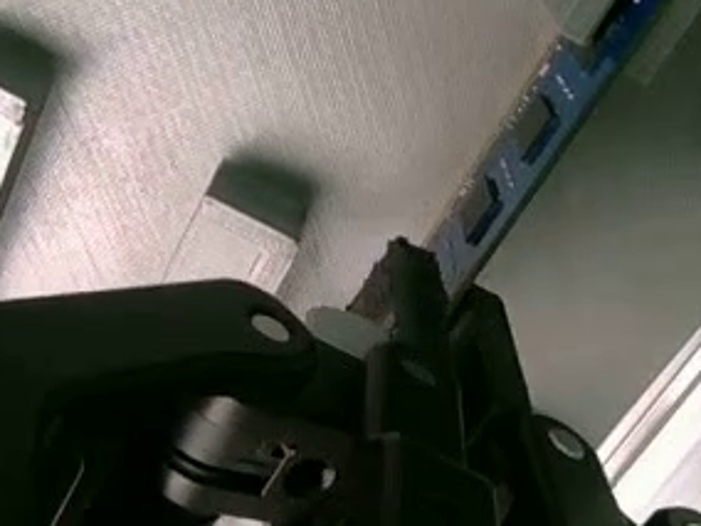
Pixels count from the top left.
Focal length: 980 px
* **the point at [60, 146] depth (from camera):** 16.8 centimetres
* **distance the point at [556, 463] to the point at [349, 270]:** 6.6 centimetres
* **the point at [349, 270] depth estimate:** 17.6 centimetres
